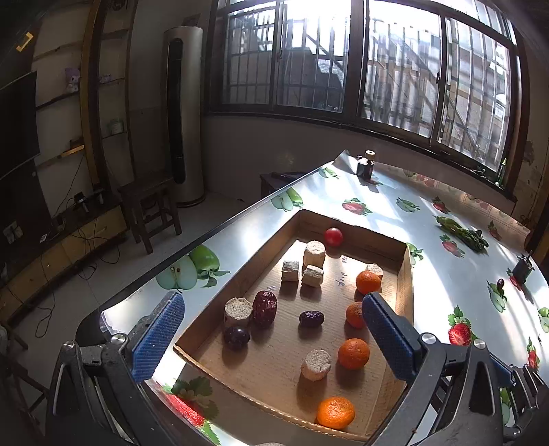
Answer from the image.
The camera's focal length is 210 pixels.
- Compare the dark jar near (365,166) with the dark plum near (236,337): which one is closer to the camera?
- The dark plum is closest.
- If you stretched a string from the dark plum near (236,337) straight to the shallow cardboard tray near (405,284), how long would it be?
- It comes to 232 millimeters.
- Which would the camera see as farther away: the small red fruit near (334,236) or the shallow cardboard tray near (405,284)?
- Farther: the small red fruit
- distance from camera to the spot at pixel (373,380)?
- About 160 millimeters.
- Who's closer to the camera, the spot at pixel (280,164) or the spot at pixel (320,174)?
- the spot at pixel (320,174)
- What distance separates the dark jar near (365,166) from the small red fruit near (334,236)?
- 432 millimeters
